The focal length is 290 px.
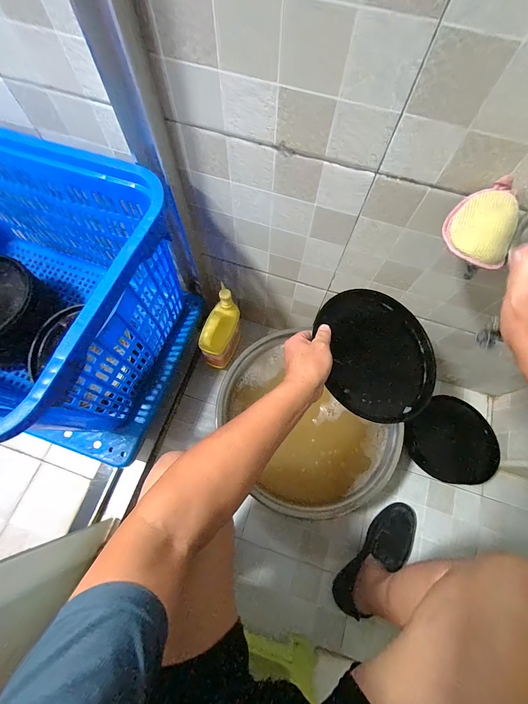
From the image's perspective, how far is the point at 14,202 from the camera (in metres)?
0.695

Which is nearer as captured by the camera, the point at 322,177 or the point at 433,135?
the point at 433,135

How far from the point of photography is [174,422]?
0.853m

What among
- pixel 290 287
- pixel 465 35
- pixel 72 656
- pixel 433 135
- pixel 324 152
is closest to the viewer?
pixel 72 656

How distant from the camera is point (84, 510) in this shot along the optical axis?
29.72 inches

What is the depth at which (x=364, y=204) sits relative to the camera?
0.461m

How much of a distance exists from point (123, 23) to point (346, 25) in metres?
0.247

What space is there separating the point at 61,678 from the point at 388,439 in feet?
2.271

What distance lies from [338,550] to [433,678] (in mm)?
454

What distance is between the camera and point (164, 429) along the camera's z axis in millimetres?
838

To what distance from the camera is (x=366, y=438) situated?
0.735 metres

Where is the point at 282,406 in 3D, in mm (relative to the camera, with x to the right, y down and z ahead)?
(23, 71, 382)

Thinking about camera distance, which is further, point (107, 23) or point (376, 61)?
point (107, 23)

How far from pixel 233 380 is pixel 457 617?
0.576 metres

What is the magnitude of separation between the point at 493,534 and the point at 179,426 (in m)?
0.885

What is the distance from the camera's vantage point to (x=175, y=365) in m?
0.742

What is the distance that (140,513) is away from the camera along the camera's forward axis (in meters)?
0.284

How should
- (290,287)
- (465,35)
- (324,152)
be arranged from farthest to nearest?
(290,287)
(324,152)
(465,35)

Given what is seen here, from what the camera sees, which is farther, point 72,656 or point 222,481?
point 222,481

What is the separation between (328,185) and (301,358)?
10.81 inches

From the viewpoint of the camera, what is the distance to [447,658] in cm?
33.5

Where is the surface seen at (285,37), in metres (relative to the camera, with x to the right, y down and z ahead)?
(0.024, -0.337, 0.315)

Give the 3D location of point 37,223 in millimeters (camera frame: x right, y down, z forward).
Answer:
(-573, -324, 742)
